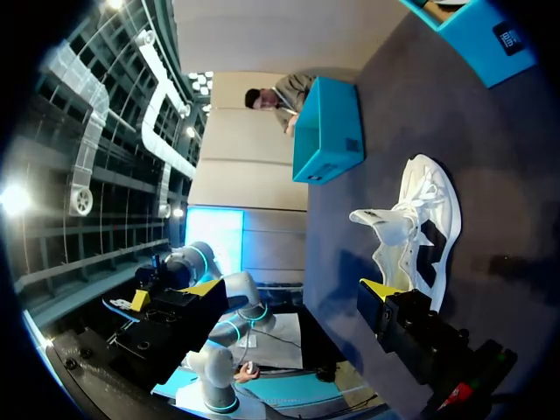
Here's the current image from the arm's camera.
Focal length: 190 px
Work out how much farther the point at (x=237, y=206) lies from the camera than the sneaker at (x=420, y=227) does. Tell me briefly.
Approximately 1.84 metres.

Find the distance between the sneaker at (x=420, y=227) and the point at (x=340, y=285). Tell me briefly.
I get 0.45 metres.

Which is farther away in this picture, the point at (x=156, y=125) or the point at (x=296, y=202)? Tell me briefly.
The point at (x=156, y=125) is deeper.

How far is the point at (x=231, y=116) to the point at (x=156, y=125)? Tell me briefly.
It's about 3.57 metres.

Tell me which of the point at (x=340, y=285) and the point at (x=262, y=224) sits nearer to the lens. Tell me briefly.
The point at (x=340, y=285), by the look of it.

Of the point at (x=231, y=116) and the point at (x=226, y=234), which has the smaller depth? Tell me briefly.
The point at (x=226, y=234), by the look of it.

